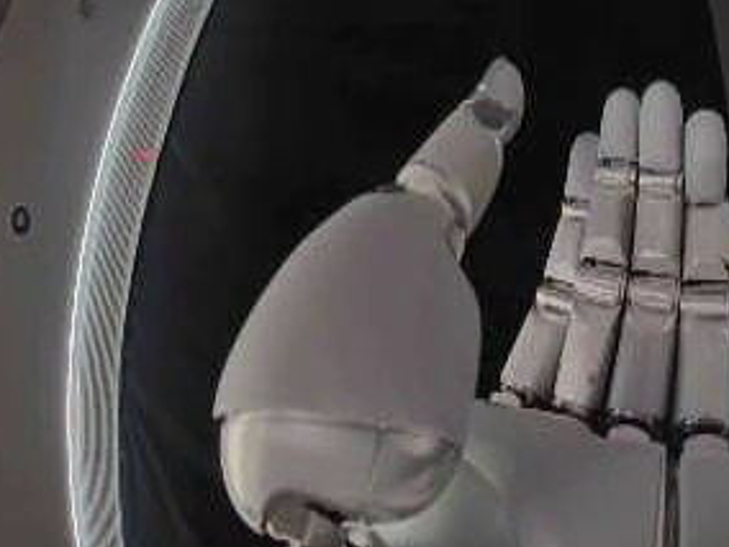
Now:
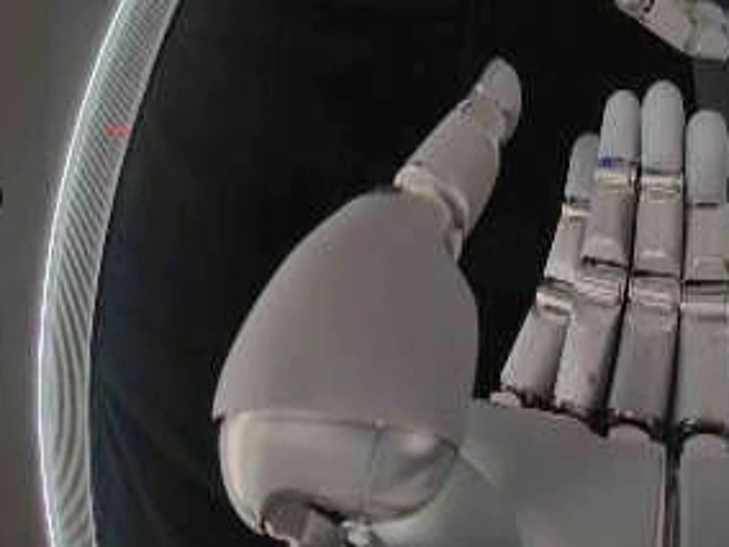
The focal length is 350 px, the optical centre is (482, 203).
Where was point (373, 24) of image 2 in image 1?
[398, 44]
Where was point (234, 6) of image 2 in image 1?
[258, 30]
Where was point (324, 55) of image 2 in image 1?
[351, 76]
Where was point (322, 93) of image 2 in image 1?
[350, 114]
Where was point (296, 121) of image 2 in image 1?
[325, 142]
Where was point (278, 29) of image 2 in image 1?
[303, 51]
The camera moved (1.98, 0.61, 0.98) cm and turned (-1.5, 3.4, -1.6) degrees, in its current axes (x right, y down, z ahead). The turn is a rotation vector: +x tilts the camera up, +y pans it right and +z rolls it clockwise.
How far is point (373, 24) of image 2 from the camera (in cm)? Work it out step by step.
In image 1: (398, 44)
Lens distortion: too large to triangulate
Depth ≈ 77.6 cm
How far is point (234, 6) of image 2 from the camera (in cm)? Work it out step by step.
In image 1: (258, 30)
Lens distortion: too large to triangulate
Depth ≈ 92.2 cm
